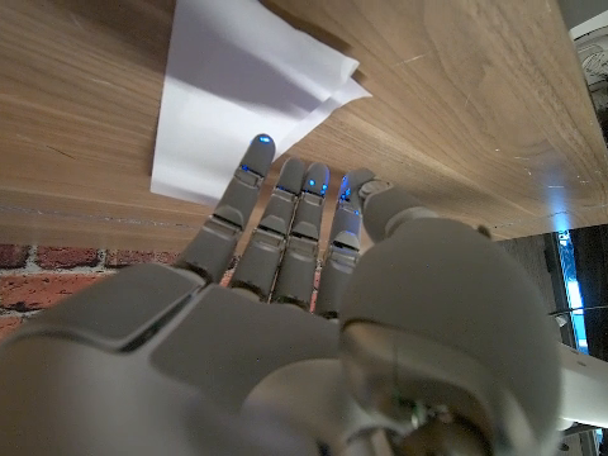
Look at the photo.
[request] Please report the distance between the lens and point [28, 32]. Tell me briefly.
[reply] Maybe 136 mm.
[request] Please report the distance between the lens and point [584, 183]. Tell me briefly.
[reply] Maybe 327 mm.
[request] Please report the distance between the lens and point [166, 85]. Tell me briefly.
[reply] Maybe 166 mm.
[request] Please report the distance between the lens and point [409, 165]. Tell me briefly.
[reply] Maybe 269 mm.
